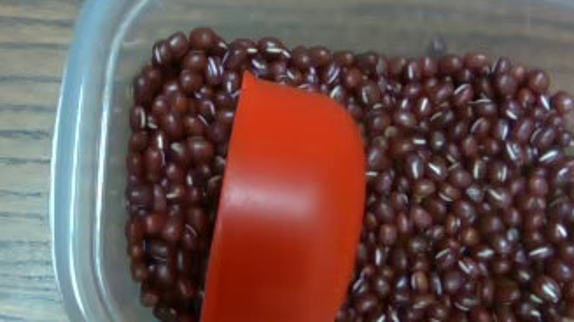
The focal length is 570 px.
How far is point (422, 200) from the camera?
182 millimetres

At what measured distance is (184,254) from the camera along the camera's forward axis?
15.2cm

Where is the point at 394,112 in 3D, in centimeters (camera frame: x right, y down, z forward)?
(3.2, -1.4, 18.4)

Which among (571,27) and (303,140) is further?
(571,27)

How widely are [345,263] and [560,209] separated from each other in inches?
3.36

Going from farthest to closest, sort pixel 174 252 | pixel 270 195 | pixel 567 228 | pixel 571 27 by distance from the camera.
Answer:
pixel 571 27 > pixel 567 228 > pixel 174 252 > pixel 270 195

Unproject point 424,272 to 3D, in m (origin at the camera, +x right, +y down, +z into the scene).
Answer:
(0.041, 0.034, 0.177)

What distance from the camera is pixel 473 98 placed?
0.186 m

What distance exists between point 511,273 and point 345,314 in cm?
5.1

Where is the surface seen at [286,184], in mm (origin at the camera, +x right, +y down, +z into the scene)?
(-1, 5, 116)

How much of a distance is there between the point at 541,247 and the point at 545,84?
49 millimetres

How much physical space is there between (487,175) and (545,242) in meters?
0.025

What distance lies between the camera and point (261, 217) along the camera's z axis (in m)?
0.114

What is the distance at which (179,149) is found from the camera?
156mm

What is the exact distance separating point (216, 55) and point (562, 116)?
0.107 meters

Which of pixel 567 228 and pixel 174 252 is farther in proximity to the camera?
pixel 567 228

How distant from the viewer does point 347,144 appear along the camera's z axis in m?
0.126

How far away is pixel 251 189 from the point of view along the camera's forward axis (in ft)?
0.373

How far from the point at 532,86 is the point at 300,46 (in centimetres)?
7.1

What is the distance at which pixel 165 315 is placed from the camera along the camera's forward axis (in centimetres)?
15.2

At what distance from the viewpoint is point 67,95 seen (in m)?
0.116

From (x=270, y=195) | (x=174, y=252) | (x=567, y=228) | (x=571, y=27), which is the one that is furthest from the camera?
(x=571, y=27)

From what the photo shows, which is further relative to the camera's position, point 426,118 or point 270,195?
point 426,118
